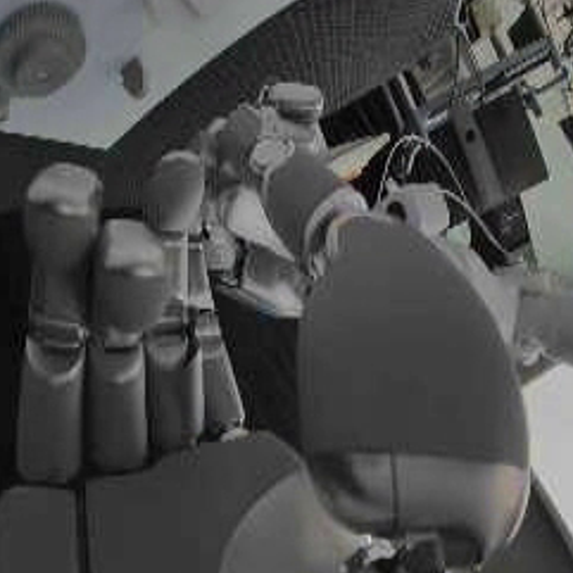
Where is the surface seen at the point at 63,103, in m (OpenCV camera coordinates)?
(-0.176, -0.115, 0.196)

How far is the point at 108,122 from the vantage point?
26.1 centimetres

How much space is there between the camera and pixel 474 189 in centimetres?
105.8

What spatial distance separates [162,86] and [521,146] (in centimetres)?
122.3

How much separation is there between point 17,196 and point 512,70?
1.43 metres

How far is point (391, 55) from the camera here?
1.582 ft

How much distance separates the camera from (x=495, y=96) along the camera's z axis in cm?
100.7

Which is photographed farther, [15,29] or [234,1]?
[234,1]

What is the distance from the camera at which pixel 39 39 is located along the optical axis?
0.391 ft

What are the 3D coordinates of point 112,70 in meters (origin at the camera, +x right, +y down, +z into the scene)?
(-0.133, -0.135, 0.201)

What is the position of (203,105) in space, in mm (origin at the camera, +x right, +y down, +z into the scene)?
(-97, -173, 348)

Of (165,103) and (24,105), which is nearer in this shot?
(24,105)

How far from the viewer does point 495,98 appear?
1.00m

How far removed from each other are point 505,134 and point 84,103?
1.29m

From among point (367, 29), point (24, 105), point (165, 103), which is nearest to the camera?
point (24, 105)

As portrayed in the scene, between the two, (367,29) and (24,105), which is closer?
(24,105)

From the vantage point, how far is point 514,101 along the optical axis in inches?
37.55

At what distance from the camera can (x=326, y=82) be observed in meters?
0.47

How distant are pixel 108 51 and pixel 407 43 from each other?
47.5 cm

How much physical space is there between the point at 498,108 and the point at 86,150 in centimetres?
130.7

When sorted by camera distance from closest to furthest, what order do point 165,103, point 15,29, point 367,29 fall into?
point 15,29 → point 165,103 → point 367,29

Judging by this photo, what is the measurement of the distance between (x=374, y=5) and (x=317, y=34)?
0.244ft

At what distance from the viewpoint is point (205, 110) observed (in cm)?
36.2
